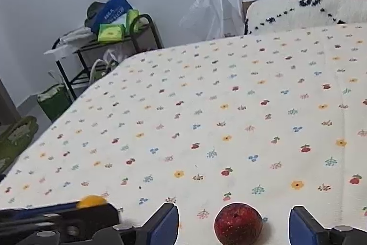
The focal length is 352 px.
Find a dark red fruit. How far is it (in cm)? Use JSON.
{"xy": [238, 226], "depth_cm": 18.0}
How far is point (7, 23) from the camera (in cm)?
210.2
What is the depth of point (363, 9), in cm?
60.7
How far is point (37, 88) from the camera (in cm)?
241.8
